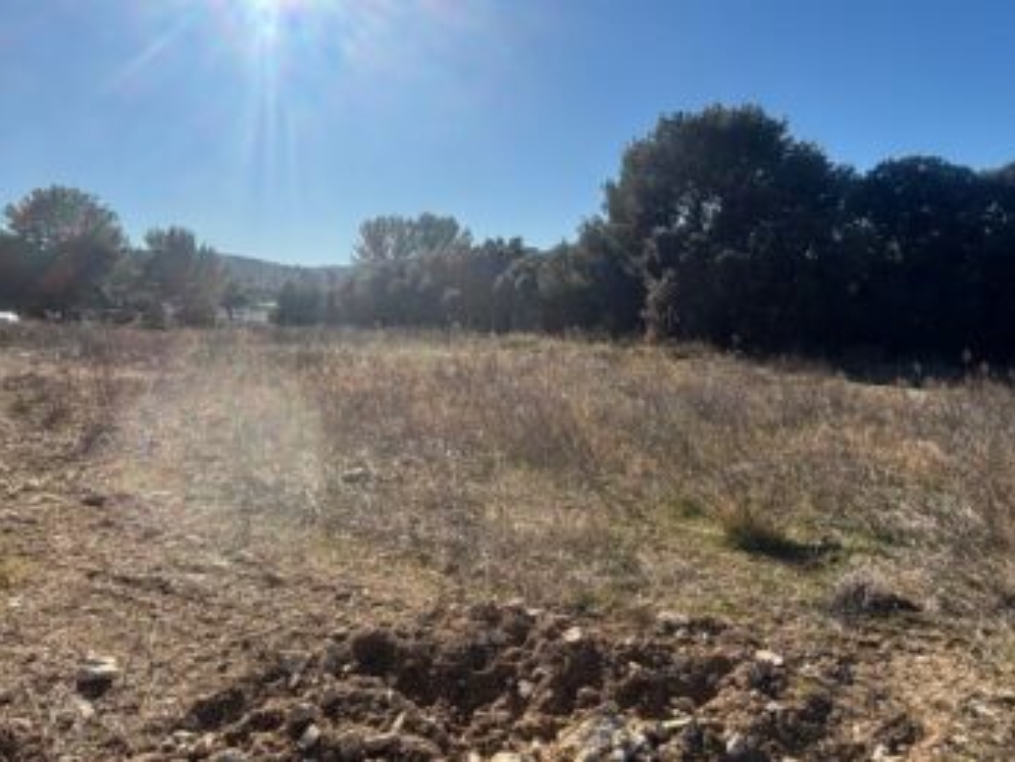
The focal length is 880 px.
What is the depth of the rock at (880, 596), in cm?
299.0
